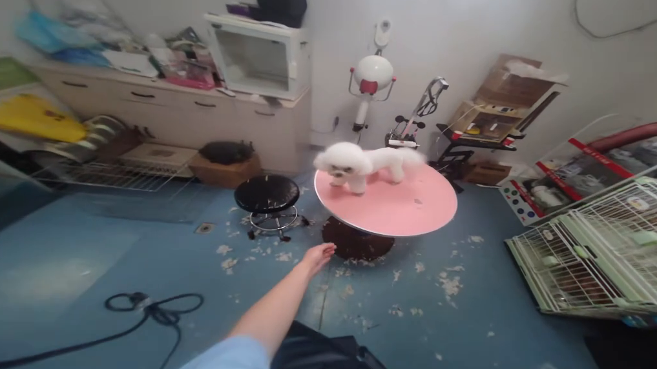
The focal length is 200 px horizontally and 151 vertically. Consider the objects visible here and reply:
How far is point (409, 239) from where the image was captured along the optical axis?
61.39 inches

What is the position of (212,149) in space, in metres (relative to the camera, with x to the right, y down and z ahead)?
(-0.875, -0.358, 1.732)

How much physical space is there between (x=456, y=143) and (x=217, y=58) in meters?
1.782

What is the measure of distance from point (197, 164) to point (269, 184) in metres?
0.797

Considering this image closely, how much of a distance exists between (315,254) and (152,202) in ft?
5.503

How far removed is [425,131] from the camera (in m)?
1.900

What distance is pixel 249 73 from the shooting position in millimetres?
1436

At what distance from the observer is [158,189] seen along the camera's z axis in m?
1.708

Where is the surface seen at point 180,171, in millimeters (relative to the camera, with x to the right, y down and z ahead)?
(-1077, -133, 1710)

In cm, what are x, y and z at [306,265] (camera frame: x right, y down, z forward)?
(-5.1, 27.1, 53.9)

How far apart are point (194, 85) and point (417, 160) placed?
5.292 feet

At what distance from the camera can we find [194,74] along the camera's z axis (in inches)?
58.24

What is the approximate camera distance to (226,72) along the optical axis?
4.851 ft

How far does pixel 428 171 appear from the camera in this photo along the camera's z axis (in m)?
1.024

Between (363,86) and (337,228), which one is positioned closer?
(363,86)

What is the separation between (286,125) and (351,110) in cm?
73.9

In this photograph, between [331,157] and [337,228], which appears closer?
[331,157]

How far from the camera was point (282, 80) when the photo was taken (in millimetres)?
1365

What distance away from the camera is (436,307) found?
4.012 feet

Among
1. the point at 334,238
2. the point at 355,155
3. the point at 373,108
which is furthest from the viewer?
the point at 373,108

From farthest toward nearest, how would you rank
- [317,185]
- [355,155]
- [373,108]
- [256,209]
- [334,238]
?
[373,108] → [334,238] → [256,209] → [317,185] → [355,155]

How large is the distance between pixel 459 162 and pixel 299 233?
1.823 m
